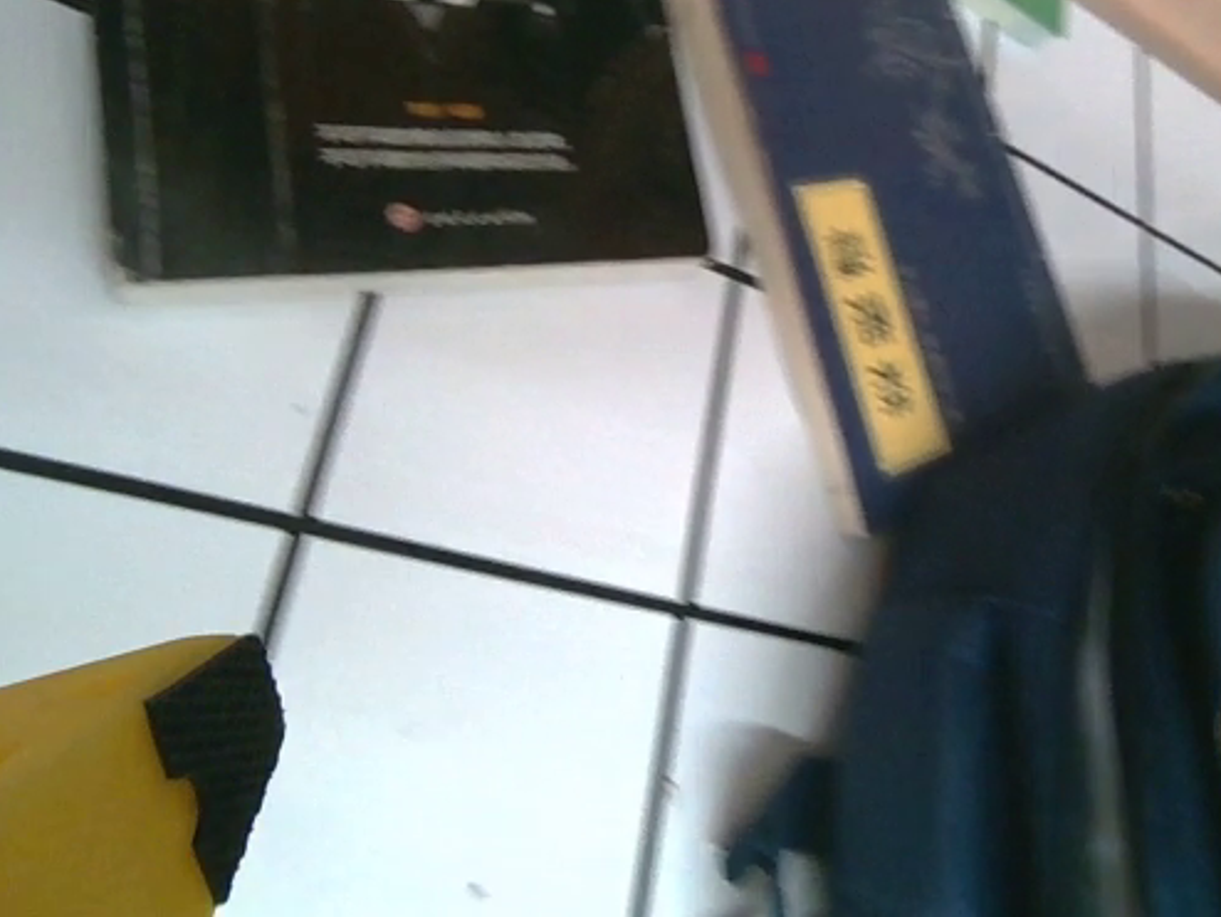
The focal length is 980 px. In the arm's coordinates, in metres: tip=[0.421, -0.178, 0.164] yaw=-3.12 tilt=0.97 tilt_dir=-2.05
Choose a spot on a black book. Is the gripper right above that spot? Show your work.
Black book: pixel (369, 1)
Going straight down, the gripper lands at: (349, 681)
Gap right in the image ≈ -0.020 m, ignoring height (the point only appears right of the landing spot because of the viewpoint)
Gap up in the image ≈ 0.157 m
Image right, in the arm's axes = (cos(yaw), sin(yaw)) = (cos(-3.12), sin(-3.12)) = (-1.000, -0.022)
Image up, in the arm's axes = (-sin(yaw), cos(yaw)) = (0.022, -1.000)
Move = gap right · image right + gap up · image up = -0.020 · (-1.000, -0.022) + 0.157 · (0.022, -1.000) = (0.023, -0.157) m
Goal = tip + move = (0.421, -0.178) + (0.023, -0.157) = (0.444, -0.335) m
Length of the move = √(0.023² + (-0.157)²) = 0.159 m
Lined up (within 0.02 m)? 0.159 ≥ 0.02, so no
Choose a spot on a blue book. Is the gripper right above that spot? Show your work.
Blue book: pixel (878, 300)
Going straight down, the gripper lands at: (349, 681)
Gap right in the image ≈ 0.144 m
Gap up in the image ≈ 0.114 m
Image right, in the arm's axes = (cos(yaw), sin(yaw)) = (cos(-3.12), sin(-3.12)) = (-1.000, -0.022)
Image up, in the arm's axes = (-sin(yaw), cos(yaw)) = (0.022, -1.000)
Move = gap right · image right + gap up · image up = 0.144 · (-1.000, -0.022) + 0.114 · (0.022, -1.000) = (-0.141, -0.117) m
Goal = tip + move = (0.421, -0.178) + (-0.141, -0.117) = (0.280, -0.295) m
Length of the move = √((-0.141)² + (-0.117)²) = 0.183 m
Lined up (within 0.02 m)? 0.183 ≥ 0.02, so no
